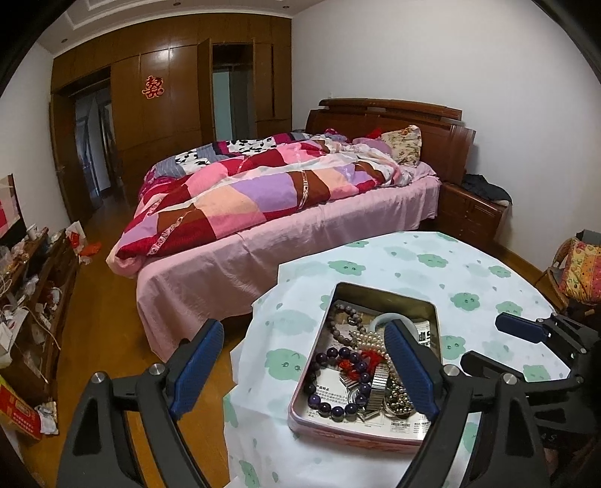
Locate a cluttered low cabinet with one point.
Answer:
(34, 285)

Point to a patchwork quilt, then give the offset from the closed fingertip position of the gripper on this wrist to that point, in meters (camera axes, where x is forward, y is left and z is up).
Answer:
(263, 187), offset (0.766, 0.162, 0.323)

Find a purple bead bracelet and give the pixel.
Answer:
(332, 378)

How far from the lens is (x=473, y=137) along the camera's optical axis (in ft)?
4.054

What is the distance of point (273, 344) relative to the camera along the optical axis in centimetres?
28.5

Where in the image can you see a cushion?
(579, 270)

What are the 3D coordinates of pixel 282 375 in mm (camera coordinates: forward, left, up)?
(245, 24, -136)

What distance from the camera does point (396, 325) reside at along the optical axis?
99 mm

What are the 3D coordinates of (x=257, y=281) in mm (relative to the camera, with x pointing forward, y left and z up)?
(878, 174, -87)

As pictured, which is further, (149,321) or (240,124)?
(240,124)

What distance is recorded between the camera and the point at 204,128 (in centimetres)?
252.6

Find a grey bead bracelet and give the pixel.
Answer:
(337, 326)

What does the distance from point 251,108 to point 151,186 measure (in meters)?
2.272

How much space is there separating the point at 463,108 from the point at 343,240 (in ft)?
5.411

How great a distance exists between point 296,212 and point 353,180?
43.7cm

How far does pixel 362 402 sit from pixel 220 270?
68.0cm

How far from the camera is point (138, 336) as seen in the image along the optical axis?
94.3 centimetres

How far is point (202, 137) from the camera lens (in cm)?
264.2

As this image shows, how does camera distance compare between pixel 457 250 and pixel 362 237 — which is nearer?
pixel 457 250

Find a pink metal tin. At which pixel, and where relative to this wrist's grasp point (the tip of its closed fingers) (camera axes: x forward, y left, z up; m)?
(431, 312), offset (0.156, -0.183, -0.041)

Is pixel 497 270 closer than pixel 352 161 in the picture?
Yes

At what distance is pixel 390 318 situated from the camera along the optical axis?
0.308 meters

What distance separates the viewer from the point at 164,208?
89.0 cm
